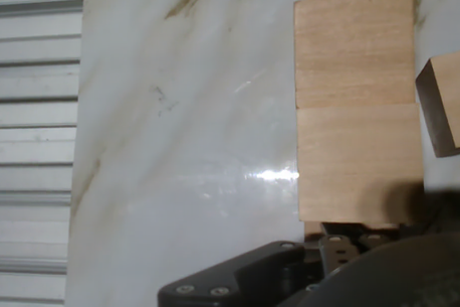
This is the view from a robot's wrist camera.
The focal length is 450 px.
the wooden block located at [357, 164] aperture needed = 49 mm.
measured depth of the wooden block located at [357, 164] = 186 mm.
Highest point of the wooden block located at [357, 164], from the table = 97 mm.
